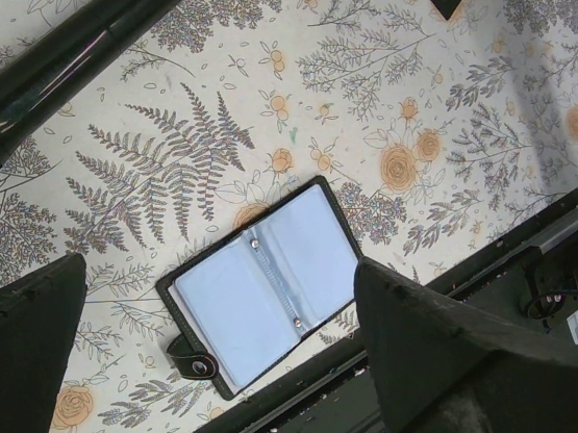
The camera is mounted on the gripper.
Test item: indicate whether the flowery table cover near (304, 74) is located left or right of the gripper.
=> Right.
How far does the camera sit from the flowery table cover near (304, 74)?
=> 14.0 in.
